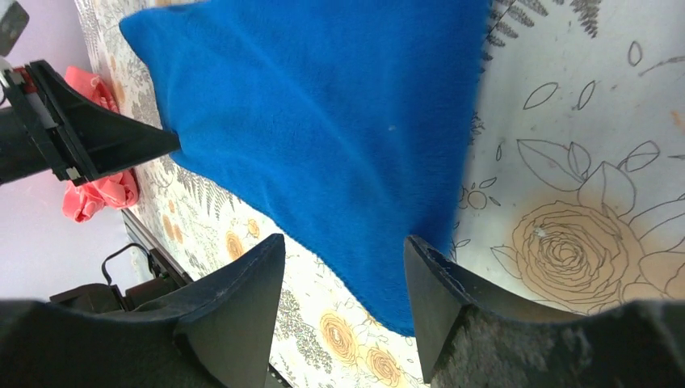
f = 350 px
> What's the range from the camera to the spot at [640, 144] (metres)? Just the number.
0.104
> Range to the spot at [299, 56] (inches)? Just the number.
7.4
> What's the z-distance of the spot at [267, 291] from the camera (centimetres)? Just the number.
11.8
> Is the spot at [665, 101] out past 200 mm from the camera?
no
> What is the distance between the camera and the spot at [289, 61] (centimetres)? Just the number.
19.4
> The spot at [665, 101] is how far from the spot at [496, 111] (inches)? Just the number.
1.9
